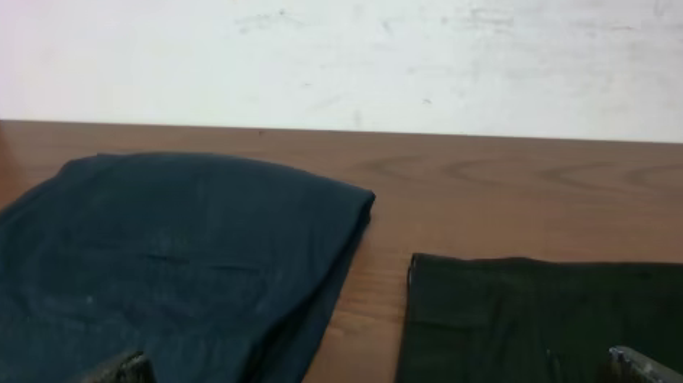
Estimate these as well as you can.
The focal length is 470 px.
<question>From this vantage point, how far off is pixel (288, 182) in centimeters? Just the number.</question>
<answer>39.2</answer>
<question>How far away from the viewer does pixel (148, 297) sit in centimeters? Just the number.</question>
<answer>29.8</answer>
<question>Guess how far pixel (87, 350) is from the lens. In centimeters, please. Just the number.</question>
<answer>27.0</answer>
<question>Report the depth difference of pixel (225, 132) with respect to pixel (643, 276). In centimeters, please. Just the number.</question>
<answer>28.9</answer>
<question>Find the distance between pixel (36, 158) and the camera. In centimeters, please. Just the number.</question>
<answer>56.0</answer>
